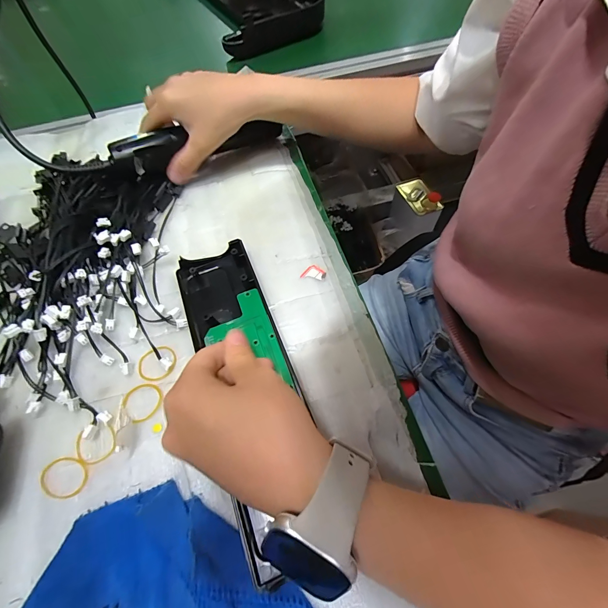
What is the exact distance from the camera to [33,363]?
255 millimetres

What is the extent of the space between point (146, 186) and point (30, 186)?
0.155 meters

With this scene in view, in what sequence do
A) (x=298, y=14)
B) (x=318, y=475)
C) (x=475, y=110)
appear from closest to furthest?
1. (x=318, y=475)
2. (x=475, y=110)
3. (x=298, y=14)

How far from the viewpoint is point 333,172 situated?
98.3 centimetres

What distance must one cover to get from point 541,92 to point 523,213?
73 mm

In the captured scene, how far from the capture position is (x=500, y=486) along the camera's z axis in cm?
38.9

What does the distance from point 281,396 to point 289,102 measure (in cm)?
29.7

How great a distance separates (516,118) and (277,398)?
24.4 centimetres

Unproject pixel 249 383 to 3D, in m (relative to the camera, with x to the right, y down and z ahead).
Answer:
(-0.031, 0.045, 0.173)

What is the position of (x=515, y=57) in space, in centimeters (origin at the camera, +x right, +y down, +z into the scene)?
(13.9, -16.1, 20.1)

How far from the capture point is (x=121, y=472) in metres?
0.214

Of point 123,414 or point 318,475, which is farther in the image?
point 123,414

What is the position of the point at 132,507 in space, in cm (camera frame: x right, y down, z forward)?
(-11.0, 13.0, 19.7)

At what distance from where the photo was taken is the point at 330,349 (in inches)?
10.01

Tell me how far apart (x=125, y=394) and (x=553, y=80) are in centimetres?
36.1

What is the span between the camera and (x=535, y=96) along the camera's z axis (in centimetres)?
19.6

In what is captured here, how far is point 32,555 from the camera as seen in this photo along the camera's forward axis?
0.195 meters

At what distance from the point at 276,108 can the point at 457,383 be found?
0.373m

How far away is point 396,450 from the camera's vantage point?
21.7 cm

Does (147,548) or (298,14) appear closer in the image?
(147,548)

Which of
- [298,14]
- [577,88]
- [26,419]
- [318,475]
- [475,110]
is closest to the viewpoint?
[318,475]

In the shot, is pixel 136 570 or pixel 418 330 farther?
pixel 418 330

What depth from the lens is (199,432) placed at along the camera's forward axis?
0.152m
